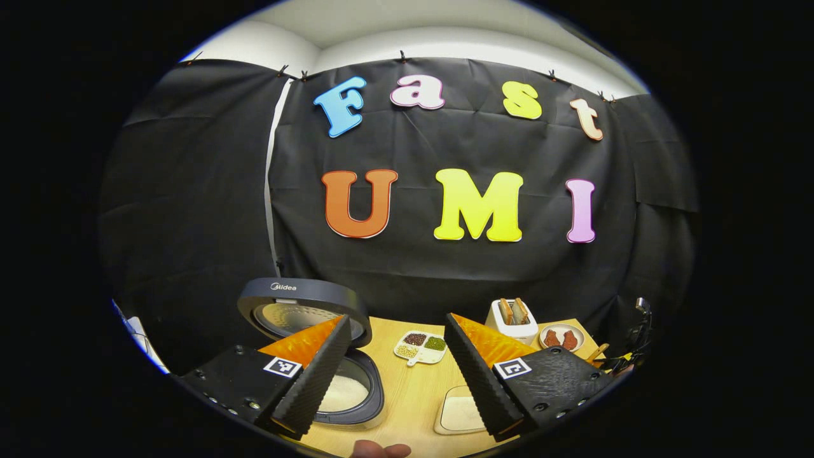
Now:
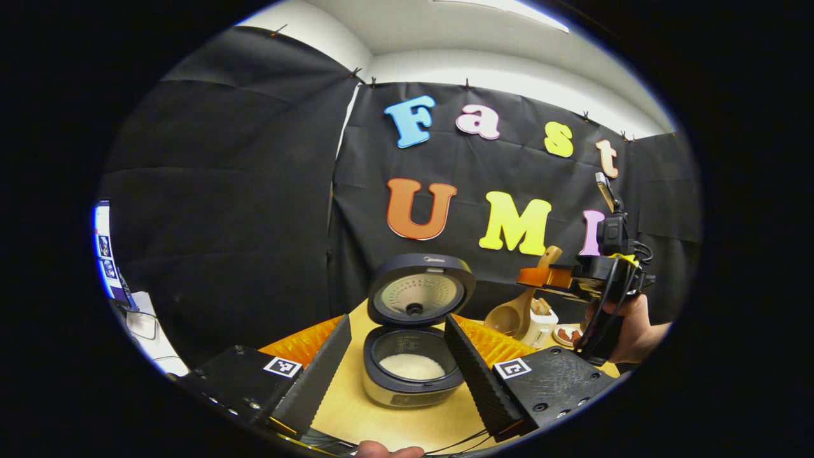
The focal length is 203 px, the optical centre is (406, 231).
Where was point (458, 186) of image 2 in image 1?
[399, 169]
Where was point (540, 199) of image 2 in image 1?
[507, 171]
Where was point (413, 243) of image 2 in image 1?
[356, 242]
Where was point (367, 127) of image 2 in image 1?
[299, 123]
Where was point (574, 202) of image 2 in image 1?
[553, 171]
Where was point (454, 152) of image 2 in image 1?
[391, 132]
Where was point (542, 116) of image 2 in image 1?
[496, 77]
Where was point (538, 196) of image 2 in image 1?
[504, 168]
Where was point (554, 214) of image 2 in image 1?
[528, 188]
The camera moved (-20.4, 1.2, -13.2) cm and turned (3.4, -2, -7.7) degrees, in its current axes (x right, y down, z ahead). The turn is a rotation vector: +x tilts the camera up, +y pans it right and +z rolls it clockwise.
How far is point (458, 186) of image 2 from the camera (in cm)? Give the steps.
Match in image 1: (399, 169)
Lens distortion: too large to triangulate
Estimated depth: about 88.3 cm
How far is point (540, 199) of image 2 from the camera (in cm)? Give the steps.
Match in image 1: (507, 171)
Lens distortion: too large to triangulate
Estimated depth: about 79.2 cm
